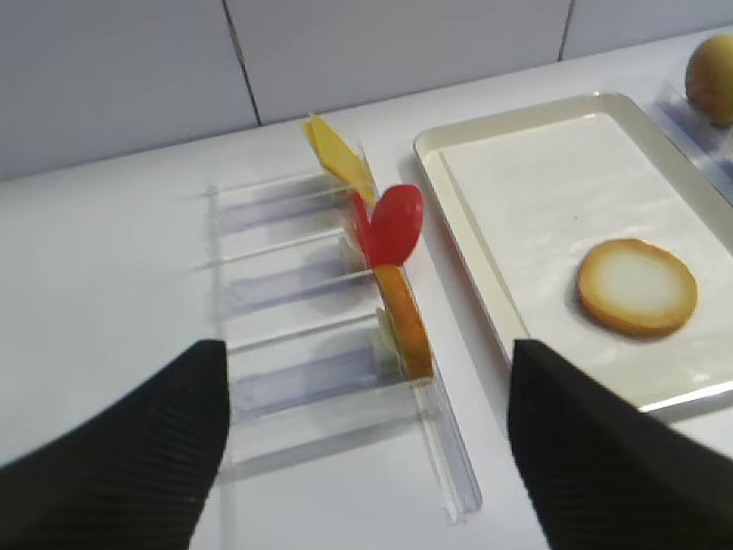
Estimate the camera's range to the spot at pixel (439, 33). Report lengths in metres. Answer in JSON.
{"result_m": 0.681}
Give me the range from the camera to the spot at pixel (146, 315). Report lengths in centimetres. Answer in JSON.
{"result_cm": 53.7}
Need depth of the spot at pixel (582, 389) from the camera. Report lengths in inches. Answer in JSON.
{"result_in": 3.7}
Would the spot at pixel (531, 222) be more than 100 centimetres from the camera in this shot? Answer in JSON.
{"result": false}
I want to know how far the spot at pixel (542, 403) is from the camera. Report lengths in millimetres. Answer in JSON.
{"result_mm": 100}
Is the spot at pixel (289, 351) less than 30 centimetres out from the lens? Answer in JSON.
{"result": false}
